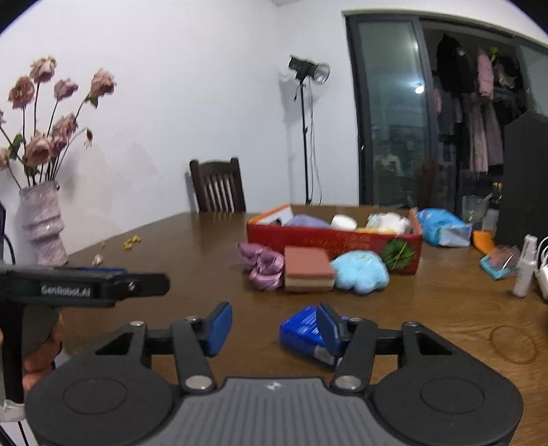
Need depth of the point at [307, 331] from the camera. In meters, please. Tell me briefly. The point at [307, 331] sits about 0.24 m away.
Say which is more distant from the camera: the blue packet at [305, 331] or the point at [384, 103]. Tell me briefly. It's the point at [384, 103].
